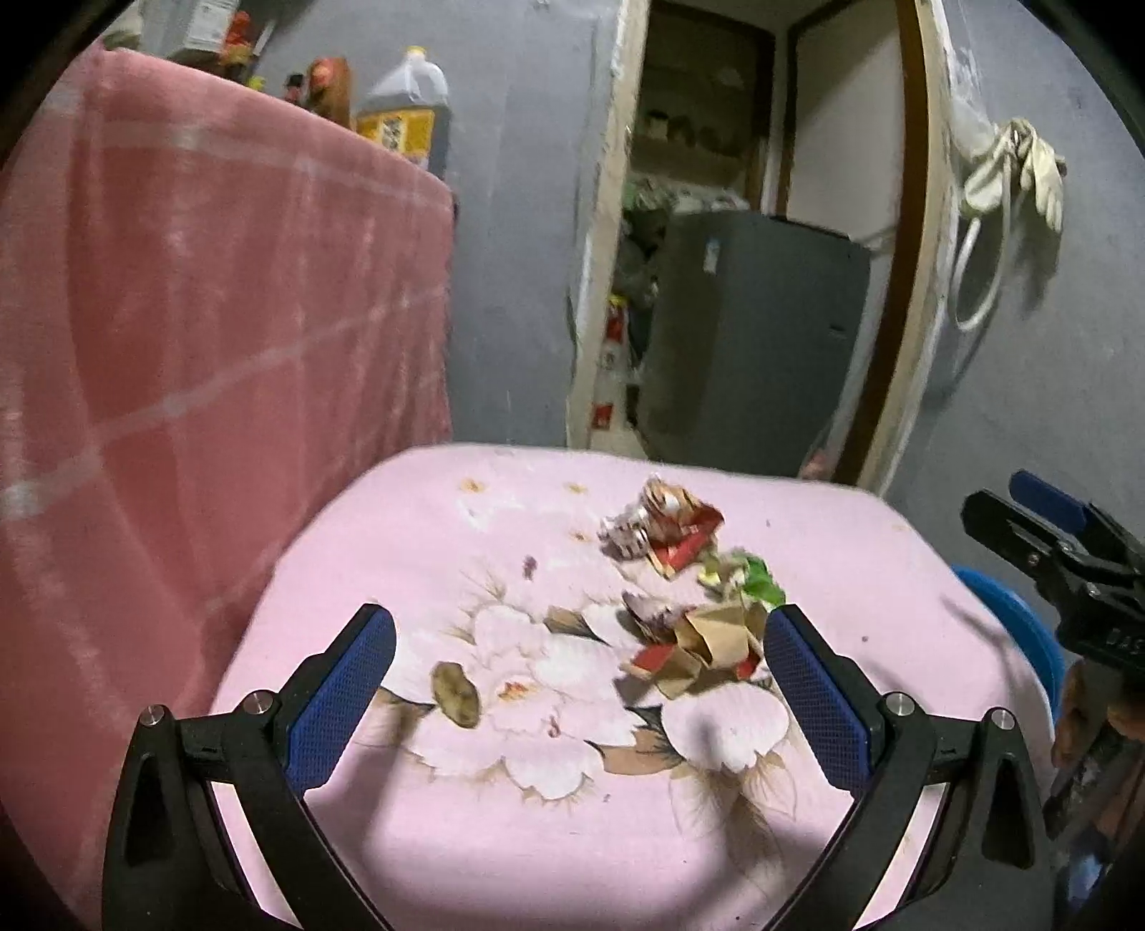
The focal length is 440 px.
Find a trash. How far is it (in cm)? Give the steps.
Location: (665, 525)
Edges: (631, 559), (695, 497)
Span in the image = sqrt((695 - 631)**2 + (559 - 497)**2) = 89 px
Physical span ~ 5.1 cm
Depth = focal length * physical span / span in the image = 440 * 5.1 / 89 = 25.2 cm
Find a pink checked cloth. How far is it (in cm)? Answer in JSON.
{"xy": [224, 296], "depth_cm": 13.1}
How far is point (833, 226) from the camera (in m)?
1.145
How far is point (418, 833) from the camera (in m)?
0.095
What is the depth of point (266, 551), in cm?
20.4
